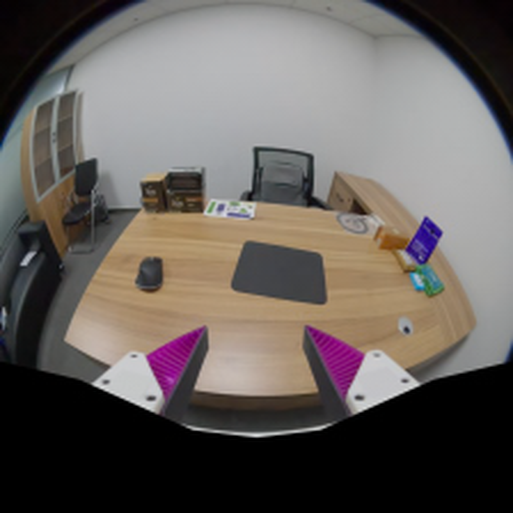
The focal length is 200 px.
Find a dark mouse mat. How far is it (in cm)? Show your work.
Pixel: (278, 271)
Opposite edges: (236, 265), (325, 279)
Size in pixels = √((325 − 236)² + (279 − 265)²) = 90 px
True size ≈ 25.8 cm
Depth = focal length × true size ÷ size in pixels = 200 × 25.8 ÷ 90 = 57.3 cm
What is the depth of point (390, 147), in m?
1.246
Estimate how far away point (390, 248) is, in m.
0.705
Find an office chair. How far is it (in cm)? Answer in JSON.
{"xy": [280, 175], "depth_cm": 115.5}
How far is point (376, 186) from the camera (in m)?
1.380
